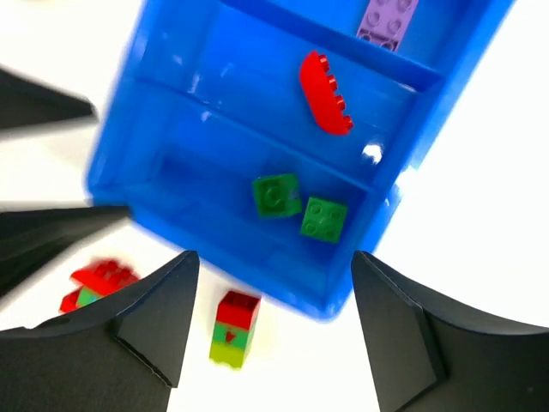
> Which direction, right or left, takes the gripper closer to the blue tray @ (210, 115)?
left
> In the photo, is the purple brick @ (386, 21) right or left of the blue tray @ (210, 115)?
right
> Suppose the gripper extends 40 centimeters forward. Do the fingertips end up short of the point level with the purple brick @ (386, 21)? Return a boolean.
False
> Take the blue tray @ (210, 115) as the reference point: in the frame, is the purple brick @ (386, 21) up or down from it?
up
